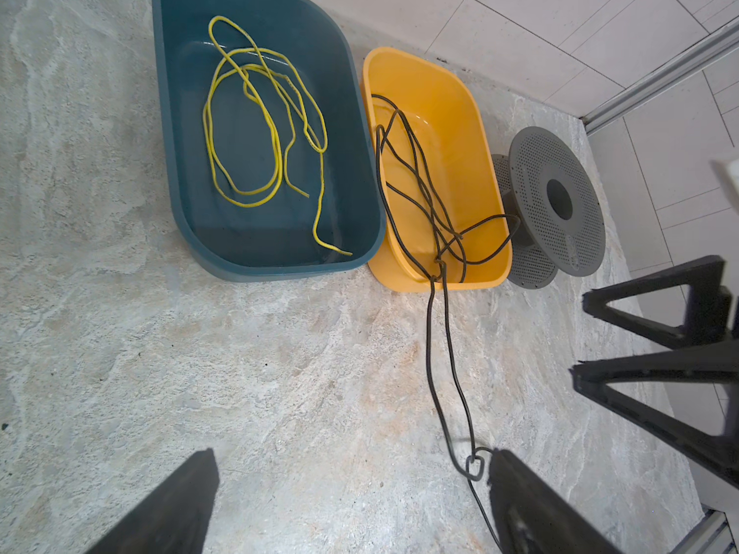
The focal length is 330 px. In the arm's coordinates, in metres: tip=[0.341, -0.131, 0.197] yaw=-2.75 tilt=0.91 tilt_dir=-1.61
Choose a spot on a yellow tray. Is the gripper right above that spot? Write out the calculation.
Yellow tray: pixel (453, 116)
Going straight down, the gripper lands at: (230, 429)
Error right in the image: about 0.230 m
Error up in the image: about 0.343 m
Image right, in the arm's axes = (cos(yaw), sin(yaw)) = (cos(-2.75), sin(-2.75)) = (-0.924, -0.382)
Image up, in the arm's axes = (-sin(yaw), cos(yaw)) = (0.382, -0.924)
Move = error right * image right + error up * image up = 0.230 * (-0.924, -0.382) + 0.343 * (0.382, -0.924) = (-0.081, -0.405) m
Goal = tip + move = (0.341, -0.131) + (-0.081, -0.405) = (0.260, -0.536) m
Distance to move = sqrt((-0.081)^2 + (-0.405)^2) = 0.413 m
Lined up (within 0.02 m)? 0.413 >= 0.02, so no
